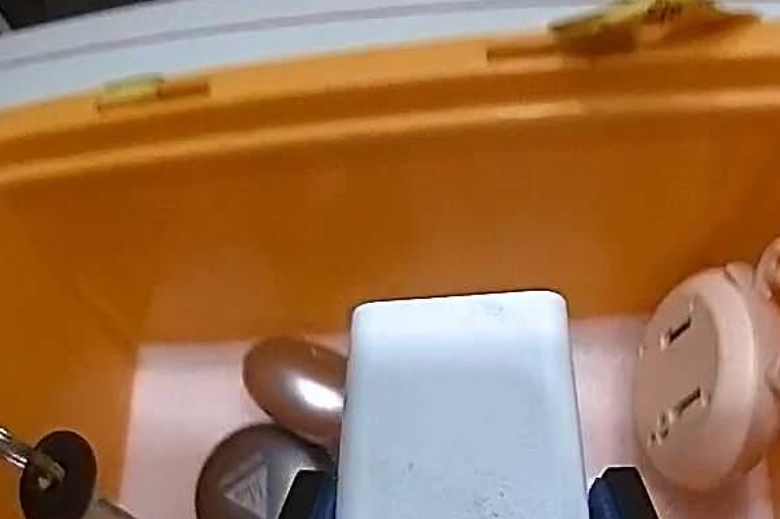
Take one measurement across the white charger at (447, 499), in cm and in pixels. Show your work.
Real span ≈ 3.4 cm
Edge pixels: (337, 505), (588, 493)
Span in pixels = √((588 - 337)² + (505 - 493)²) = 251 px
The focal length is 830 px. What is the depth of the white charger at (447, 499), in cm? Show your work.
Distance from the camera = focal length × real span / span in pixels = 830 × 3.4 / 251 = 11.2 cm
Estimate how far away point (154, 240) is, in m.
0.27
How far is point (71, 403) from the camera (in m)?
0.29
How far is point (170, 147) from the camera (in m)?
0.24
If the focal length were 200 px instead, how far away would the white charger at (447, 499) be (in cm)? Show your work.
Distance from the camera = focal length × real span / span in pixels = 200 × 3.4 / 251 = 2.7 cm
